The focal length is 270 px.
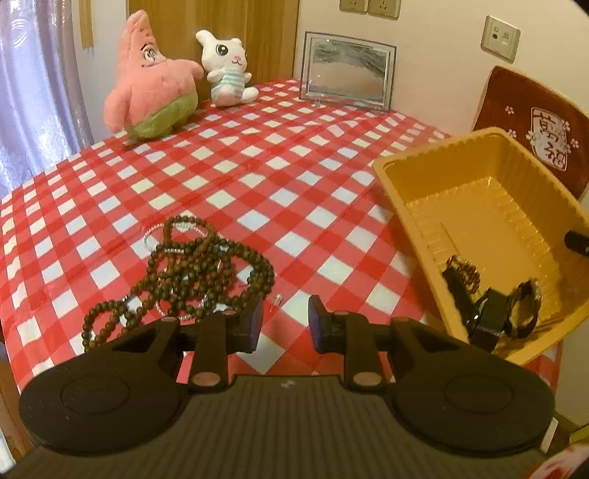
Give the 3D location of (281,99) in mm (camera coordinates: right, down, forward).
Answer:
(-13, -319, 601)

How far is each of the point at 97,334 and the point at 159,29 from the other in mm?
544

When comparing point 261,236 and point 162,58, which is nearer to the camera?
point 261,236

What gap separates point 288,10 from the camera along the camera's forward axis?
59.3cm

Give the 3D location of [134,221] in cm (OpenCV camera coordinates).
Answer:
(-18.0, -1.5, 28.8)

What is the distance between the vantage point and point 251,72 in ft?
2.112

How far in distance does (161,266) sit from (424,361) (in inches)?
9.52

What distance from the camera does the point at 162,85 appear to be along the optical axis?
14.68 inches

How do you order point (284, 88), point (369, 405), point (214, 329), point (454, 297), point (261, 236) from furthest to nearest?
point (284, 88) → point (261, 236) → point (454, 297) → point (214, 329) → point (369, 405)

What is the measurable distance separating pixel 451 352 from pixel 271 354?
0.518 feet

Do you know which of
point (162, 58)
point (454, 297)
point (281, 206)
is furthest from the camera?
point (162, 58)

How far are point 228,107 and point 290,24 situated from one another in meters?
0.372

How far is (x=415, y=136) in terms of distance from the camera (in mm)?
520

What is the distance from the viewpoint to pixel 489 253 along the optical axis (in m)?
0.252

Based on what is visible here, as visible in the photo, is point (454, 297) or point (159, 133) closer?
point (454, 297)

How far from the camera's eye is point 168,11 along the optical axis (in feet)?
1.241

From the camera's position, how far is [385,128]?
528mm

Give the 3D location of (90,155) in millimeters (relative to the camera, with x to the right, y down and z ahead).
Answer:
(-364, -144, 397)

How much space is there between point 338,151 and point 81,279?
40.5 cm

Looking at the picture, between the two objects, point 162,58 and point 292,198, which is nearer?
point 292,198

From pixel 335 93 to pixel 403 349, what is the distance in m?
0.628

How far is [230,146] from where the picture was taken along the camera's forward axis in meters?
0.422

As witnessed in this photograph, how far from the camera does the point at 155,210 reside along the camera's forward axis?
0.998ft
